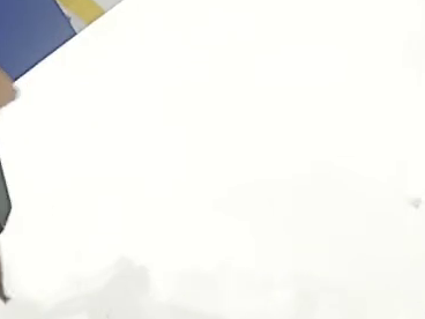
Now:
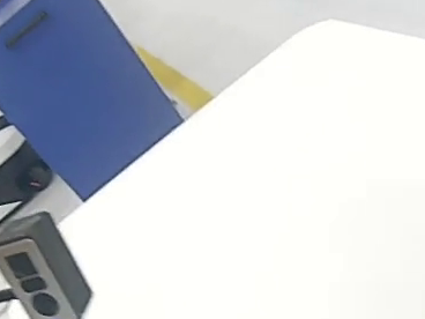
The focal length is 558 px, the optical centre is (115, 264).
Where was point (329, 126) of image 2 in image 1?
[235, 37]
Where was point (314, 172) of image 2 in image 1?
[219, 87]
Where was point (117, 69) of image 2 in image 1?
out of view
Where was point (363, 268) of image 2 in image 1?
[269, 192]
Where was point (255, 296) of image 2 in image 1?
[154, 221]
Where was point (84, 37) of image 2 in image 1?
out of view
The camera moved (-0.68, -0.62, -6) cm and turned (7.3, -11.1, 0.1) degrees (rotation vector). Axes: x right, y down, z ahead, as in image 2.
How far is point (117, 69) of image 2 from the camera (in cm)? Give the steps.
In image 1: out of view, so can't triangulate
Depth by eye ≈ 162.1 cm
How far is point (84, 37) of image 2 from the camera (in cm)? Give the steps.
In image 1: out of view, so can't triangulate
Depth by eye ≈ 155.5 cm
